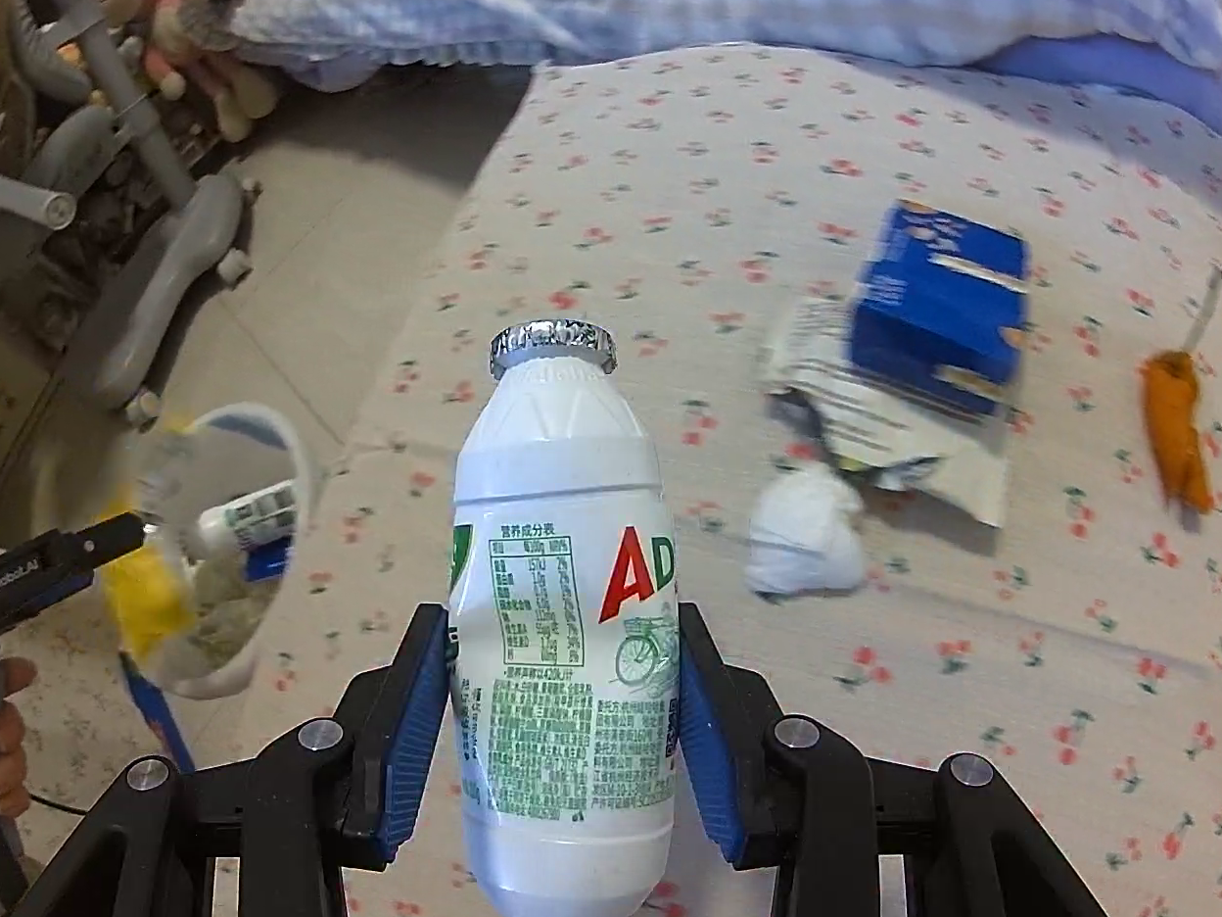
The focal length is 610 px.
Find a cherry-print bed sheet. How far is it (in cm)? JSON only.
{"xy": [996, 707], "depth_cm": 14.5}
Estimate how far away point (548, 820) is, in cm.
9.2
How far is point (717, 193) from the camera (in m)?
0.265
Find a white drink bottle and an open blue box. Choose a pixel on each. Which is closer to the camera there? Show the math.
White drink bottle: at (566, 618), depth ≈ 10.1 cm
Open blue box: at (936, 311), depth ≈ 15.7 cm
Comparison: 10.1 < 15.7
Closer to the camera: white drink bottle
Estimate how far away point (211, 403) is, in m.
0.884
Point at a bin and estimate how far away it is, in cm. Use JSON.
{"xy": [292, 452], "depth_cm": 31.6}
